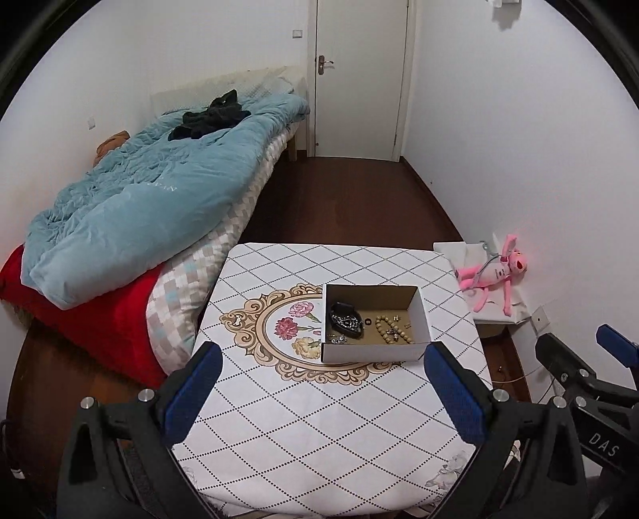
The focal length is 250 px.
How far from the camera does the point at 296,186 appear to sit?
1794 millimetres

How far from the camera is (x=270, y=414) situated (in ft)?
1.09

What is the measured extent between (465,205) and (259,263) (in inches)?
47.80

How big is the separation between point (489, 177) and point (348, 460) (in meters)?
1.27

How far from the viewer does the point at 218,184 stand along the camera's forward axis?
0.61m

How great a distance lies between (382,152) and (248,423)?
248.6 centimetres

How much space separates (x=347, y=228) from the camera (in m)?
1.43

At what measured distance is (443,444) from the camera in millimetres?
289

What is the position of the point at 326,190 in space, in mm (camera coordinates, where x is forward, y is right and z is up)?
(1754, 36, 600)

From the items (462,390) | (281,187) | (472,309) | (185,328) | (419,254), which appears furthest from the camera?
(281,187)

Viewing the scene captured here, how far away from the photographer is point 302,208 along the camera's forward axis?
1564mm

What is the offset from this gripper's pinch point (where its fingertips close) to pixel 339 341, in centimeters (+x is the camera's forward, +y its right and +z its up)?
(29.5, 3.1, -9.1)

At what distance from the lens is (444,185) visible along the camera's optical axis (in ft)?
4.73

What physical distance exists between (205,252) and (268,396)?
0.39 meters

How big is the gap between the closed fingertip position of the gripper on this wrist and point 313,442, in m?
0.28

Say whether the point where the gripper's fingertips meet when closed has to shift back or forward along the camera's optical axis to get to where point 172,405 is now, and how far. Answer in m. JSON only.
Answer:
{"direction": "back", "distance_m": 0.068}

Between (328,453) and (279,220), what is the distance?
1334 millimetres

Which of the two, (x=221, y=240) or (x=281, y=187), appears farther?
(x=281, y=187)

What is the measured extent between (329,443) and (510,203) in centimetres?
110.7

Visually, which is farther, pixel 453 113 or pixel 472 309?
pixel 453 113

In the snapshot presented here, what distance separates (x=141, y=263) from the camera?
0.42 m

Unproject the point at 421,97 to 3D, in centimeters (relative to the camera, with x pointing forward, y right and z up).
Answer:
(154.2, 83.1, 145.1)

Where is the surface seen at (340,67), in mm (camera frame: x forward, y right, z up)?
(1588, 158, 1785)

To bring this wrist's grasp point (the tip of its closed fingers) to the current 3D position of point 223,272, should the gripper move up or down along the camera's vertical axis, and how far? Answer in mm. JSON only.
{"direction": "up", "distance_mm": 33}

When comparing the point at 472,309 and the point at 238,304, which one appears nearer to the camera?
the point at 238,304

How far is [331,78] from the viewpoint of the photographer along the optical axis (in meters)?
1.67

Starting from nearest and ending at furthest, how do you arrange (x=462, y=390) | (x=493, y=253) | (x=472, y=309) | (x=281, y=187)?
(x=462, y=390), (x=472, y=309), (x=493, y=253), (x=281, y=187)
